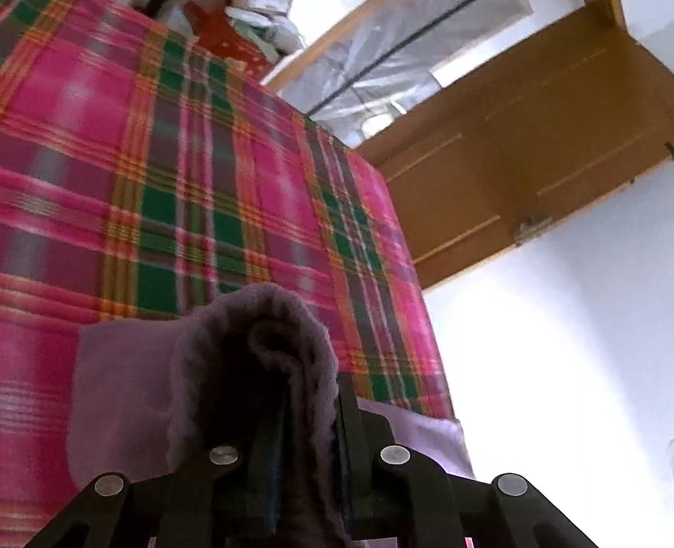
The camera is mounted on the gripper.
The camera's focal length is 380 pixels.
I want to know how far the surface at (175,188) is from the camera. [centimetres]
32.1

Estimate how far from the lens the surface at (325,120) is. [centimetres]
202.1

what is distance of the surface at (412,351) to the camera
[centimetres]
54.6

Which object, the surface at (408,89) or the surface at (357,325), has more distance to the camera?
surface at (408,89)

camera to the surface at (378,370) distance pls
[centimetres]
45.3

